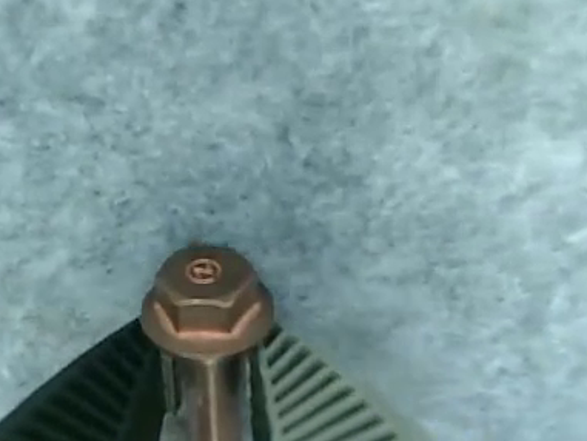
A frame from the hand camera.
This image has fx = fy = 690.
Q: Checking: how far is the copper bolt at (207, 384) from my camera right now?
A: About 4.4 in.
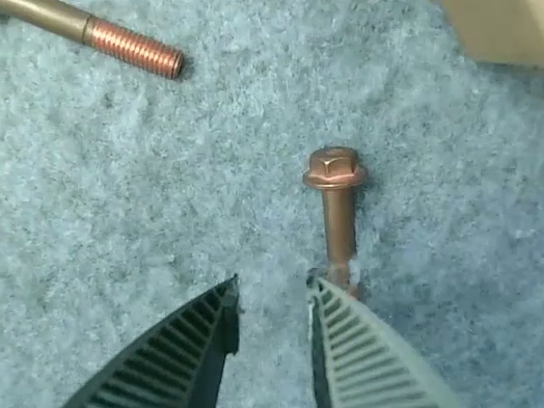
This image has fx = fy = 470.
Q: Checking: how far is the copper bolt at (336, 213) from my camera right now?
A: About 5.9 in.
